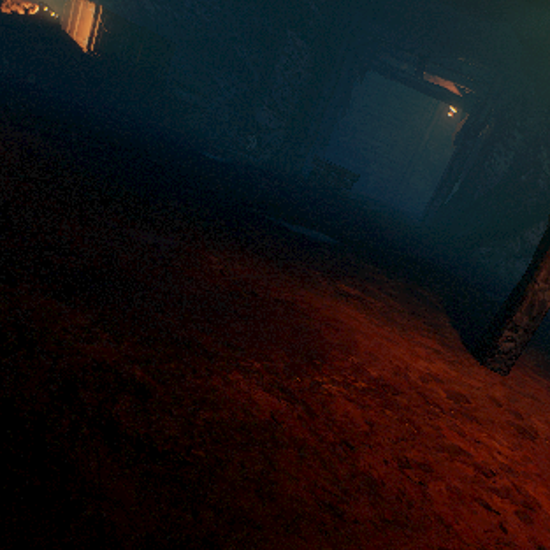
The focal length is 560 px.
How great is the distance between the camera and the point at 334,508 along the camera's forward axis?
1895mm

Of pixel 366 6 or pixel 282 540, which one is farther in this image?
pixel 366 6

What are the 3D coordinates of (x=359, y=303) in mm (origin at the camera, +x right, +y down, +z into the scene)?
(796, 313, 5386)

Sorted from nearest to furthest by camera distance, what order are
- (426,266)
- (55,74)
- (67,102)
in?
1. (426,266)
2. (67,102)
3. (55,74)

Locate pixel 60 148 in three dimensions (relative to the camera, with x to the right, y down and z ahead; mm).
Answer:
(-2392, -1323, 6618)

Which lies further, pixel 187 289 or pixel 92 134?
pixel 92 134

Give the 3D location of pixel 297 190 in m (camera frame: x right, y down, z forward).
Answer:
(0.45, -1.54, 11.79)

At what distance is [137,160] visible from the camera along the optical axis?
303 inches

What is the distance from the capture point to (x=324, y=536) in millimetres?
1696

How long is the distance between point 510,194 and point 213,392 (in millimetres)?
13850

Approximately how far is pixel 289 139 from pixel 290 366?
14692mm

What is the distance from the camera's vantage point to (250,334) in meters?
3.20

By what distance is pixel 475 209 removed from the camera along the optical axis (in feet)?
50.3

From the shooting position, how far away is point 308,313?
3793mm

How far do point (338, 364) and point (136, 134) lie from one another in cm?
857

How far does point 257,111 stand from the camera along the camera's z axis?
1680 cm

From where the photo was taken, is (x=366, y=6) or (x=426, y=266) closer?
(x=426, y=266)

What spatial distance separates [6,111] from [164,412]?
6.62 metres

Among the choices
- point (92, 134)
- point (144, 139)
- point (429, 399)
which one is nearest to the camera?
point (429, 399)

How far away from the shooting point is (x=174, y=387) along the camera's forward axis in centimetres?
226

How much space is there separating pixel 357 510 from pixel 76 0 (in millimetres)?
14950

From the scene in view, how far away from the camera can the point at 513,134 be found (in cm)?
1562

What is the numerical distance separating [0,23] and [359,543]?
530 inches
